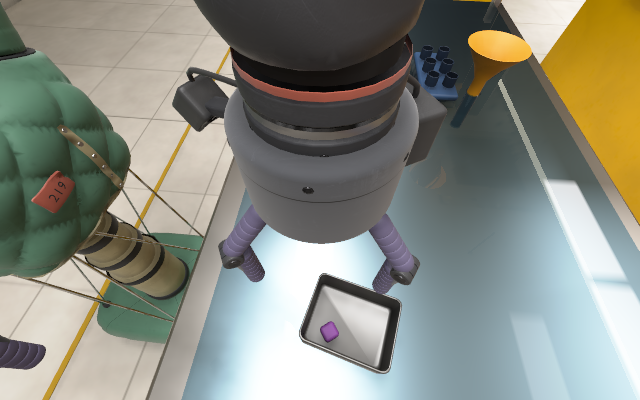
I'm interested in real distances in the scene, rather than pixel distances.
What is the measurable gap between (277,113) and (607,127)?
2.29m

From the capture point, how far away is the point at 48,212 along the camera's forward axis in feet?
1.47

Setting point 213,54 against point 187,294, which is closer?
point 187,294

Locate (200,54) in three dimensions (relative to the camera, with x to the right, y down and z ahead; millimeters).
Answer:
(-1076, -1310, 2391)

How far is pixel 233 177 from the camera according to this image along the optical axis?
2.009 feet

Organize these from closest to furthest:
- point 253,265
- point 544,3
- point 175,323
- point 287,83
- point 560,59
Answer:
point 287,83 < point 253,265 < point 175,323 < point 560,59 < point 544,3

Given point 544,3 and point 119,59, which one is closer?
point 119,59

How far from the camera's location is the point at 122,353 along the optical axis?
3.707 feet

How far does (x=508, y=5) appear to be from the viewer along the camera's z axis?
2.96 metres

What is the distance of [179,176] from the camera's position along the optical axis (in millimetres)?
1643

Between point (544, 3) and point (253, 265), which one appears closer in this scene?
point (253, 265)

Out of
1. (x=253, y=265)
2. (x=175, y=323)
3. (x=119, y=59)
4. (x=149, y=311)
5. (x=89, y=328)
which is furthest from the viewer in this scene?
(x=119, y=59)

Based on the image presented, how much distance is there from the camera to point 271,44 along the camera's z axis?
61 mm

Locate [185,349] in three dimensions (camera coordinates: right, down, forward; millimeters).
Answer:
(-215, 239, 425)

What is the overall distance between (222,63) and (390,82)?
8.695 feet

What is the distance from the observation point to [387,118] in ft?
0.31

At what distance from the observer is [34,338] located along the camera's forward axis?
1.16 m

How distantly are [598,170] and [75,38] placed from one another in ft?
12.59

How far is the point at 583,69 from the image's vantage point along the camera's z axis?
174.7 centimetres

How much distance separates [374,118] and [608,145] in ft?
7.31

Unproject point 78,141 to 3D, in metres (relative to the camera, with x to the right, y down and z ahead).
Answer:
(-0.445, -0.108, 0.489)

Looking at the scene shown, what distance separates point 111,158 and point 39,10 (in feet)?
12.88

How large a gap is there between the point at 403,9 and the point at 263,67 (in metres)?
0.04
